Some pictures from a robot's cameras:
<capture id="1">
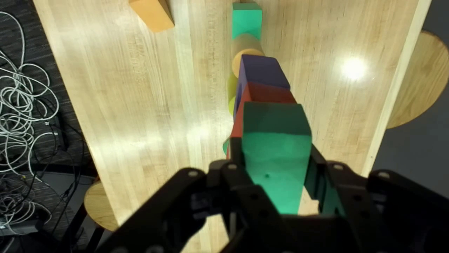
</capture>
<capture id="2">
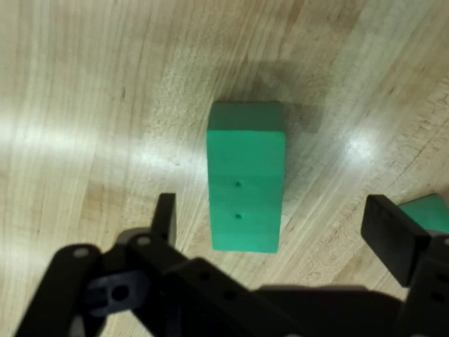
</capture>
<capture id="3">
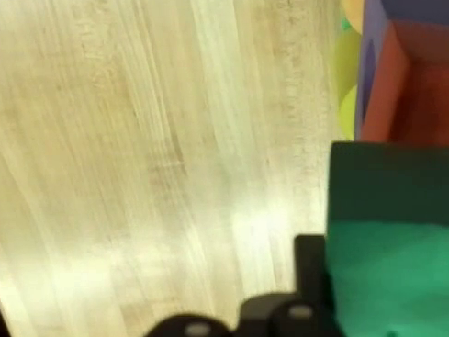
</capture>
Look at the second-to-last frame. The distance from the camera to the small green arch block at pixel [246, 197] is 17.7 centimeters.
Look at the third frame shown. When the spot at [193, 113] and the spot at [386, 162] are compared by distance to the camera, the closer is the spot at [386, 162].
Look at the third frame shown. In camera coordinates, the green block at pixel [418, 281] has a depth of 14.0 centimeters.
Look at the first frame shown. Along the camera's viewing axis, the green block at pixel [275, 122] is 15.0 centimeters out.
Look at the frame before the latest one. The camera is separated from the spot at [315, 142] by 20.3 centimeters.
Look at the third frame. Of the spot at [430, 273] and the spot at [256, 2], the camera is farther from the spot at [256, 2].
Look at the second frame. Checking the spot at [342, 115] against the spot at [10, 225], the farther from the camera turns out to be the spot at [10, 225].
